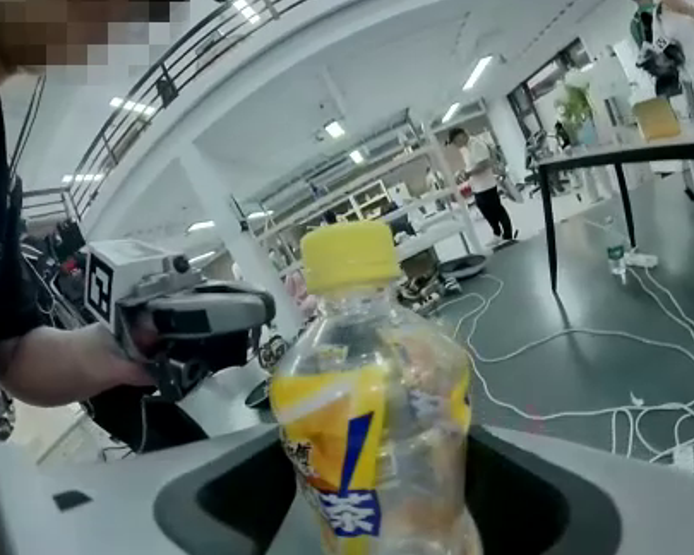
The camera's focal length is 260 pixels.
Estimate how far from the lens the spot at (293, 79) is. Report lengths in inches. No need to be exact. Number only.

90

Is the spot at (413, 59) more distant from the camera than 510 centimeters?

no

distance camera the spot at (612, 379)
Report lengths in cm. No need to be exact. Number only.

59

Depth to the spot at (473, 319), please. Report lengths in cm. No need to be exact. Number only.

146

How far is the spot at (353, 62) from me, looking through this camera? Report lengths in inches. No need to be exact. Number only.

97

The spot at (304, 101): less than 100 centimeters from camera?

no

